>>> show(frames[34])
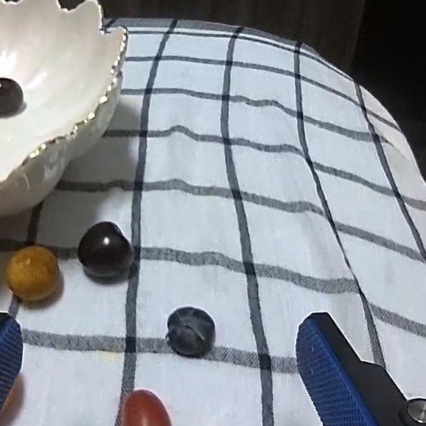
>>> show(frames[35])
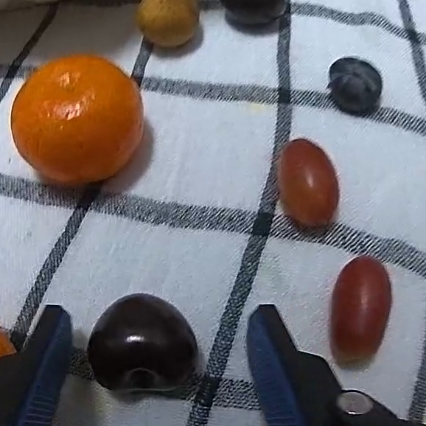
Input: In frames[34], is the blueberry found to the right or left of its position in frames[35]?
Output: left
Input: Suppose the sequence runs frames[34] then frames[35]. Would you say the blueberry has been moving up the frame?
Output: yes
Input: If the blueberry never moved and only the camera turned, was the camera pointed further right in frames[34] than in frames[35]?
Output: yes
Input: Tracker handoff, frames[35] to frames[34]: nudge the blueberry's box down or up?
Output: down
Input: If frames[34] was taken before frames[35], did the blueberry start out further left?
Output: yes
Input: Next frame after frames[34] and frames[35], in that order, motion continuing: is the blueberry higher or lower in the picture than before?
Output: higher
